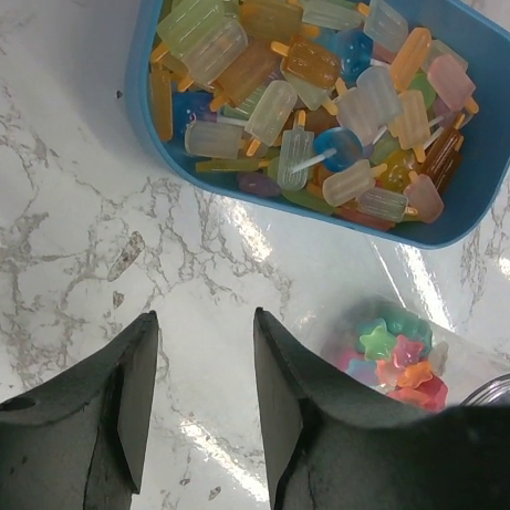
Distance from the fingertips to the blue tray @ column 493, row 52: 7.4 in.
